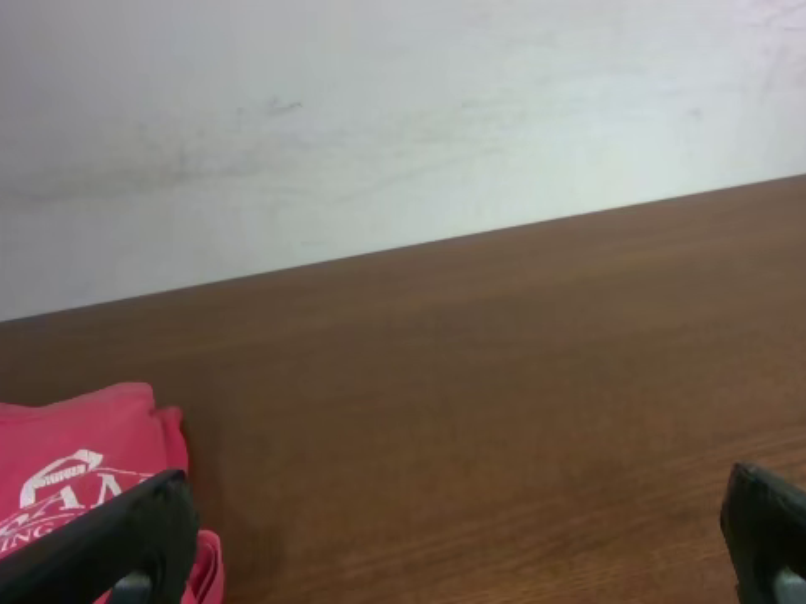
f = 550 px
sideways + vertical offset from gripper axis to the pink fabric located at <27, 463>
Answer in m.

0.242 m left, then 0.140 m down.

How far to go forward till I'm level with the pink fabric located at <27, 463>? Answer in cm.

Roughly 15.8 cm.

